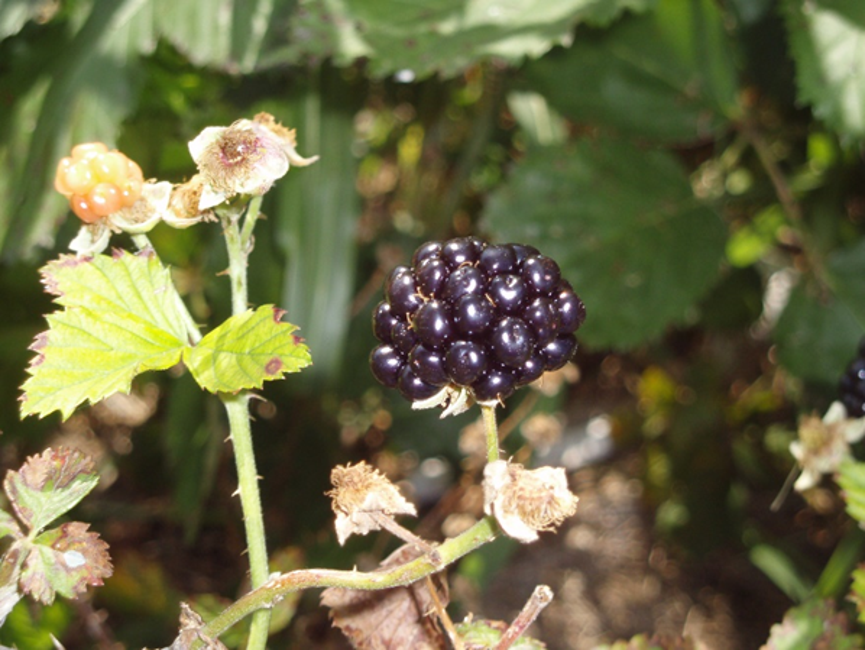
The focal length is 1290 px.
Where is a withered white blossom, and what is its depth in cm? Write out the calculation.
Pixel: (243, 158)
Opposite edges: (201, 174), (295, 139)
Size in the image = sqrt((295 - 201)^2 + (174 - 139)^2) = 100 px
Real size ≈ 1.0 cm
Distance = focal length * real size / size in the image = 1290 * 1.0 / 100 = 12.9 cm
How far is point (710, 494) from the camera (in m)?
0.304
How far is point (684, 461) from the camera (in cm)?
30.9
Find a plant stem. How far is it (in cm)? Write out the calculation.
Pixel: (352, 578)
Opposite edges: (193, 644), (493, 537)
Size in the image = sqrt((493 - 193)^2 + (644 - 537)^2) = 319 px
Real size ≈ 3.0 cm
Distance = focal length * real size / size in the image = 1290 * 3.0 / 319 = 12.1 cm
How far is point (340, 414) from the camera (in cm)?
31.5
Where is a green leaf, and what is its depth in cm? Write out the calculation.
Pixel: (615, 232)
Opposite edges: (517, 165), (699, 296)
Size in the image = sqrt((699 - 517)^2 + (296 - 165)^2) = 224 px
Real size ≈ 4.3 cm
Distance = focal length * real size / size in the image = 1290 * 4.3 / 224 = 24.8 cm
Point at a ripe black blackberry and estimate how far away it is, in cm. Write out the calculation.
Pixel: (473, 322)
Opposite edges: (372, 352), (577, 297)
Size in the image = sqrt((577 - 372)^2 + (352 - 297)^2) = 212 px
Real size ≈ 2.1 cm
Distance = focal length * real size / size in the image = 1290 * 2.1 / 212 = 12.8 cm
